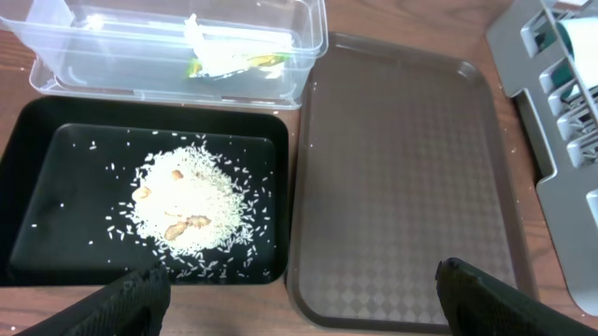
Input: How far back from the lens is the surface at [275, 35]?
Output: 44.6 centimeters.
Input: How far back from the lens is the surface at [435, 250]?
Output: 36.6 centimeters.
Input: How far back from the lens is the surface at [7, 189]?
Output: 28.1 centimeters.
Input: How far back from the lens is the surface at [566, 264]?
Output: 38.6 centimeters.
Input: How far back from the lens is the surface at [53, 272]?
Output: 28.3 centimeters.
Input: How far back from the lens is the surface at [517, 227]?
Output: 39.7 centimeters.
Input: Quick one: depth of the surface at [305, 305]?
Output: 31.3 centimeters.
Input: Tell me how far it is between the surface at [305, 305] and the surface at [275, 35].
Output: 36.5 centimeters.
